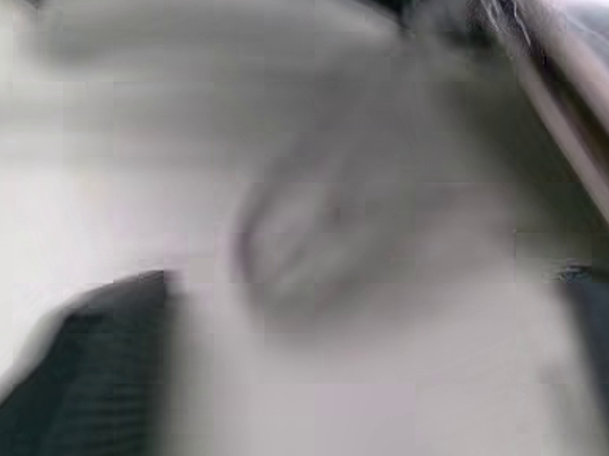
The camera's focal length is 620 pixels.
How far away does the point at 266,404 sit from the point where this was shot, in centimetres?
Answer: About 9.3 cm.
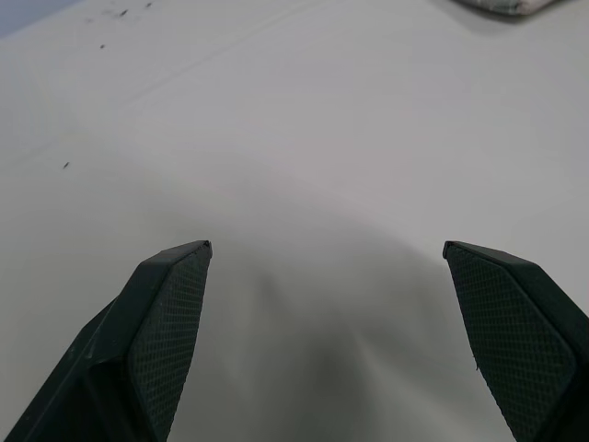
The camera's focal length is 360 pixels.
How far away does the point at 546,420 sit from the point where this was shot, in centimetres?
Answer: About 6.1 cm.
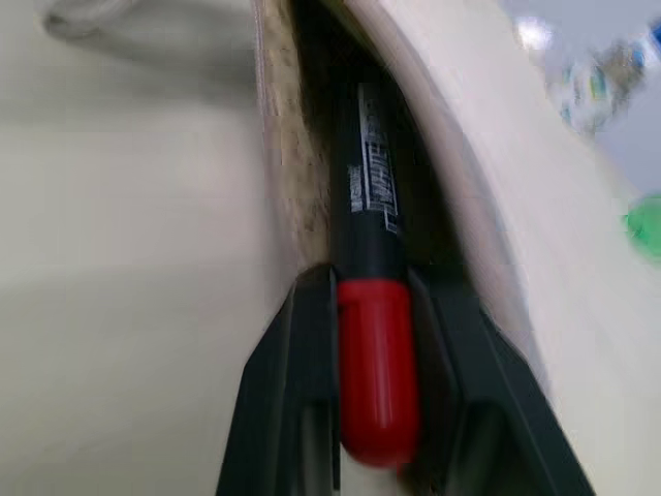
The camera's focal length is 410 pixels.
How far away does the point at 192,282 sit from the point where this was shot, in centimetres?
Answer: About 11.0 cm.
